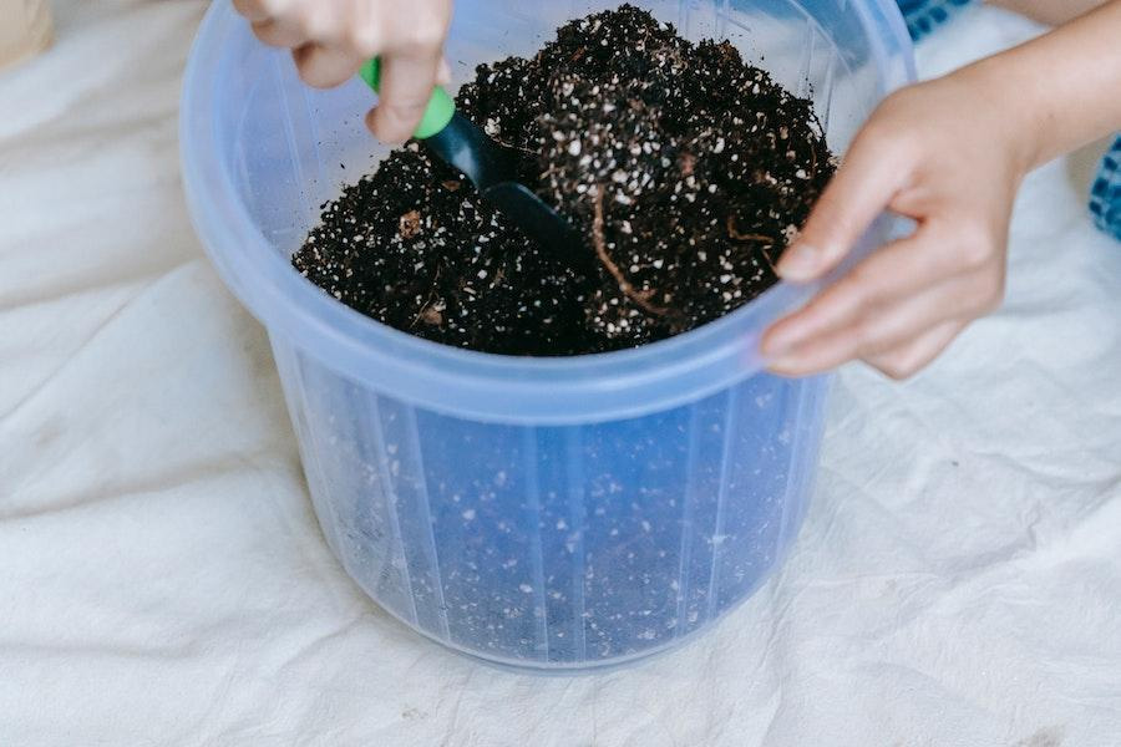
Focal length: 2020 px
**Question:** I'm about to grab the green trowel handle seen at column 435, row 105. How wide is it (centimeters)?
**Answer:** I'd say 2.3 centimetres.

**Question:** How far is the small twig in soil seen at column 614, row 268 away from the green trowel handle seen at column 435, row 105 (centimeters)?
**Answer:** Around 10.3 centimetres.

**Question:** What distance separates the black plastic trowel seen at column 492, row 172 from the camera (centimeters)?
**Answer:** I'd say 90.4 centimetres.

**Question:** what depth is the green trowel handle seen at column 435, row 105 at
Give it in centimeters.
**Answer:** 85.8 centimetres.

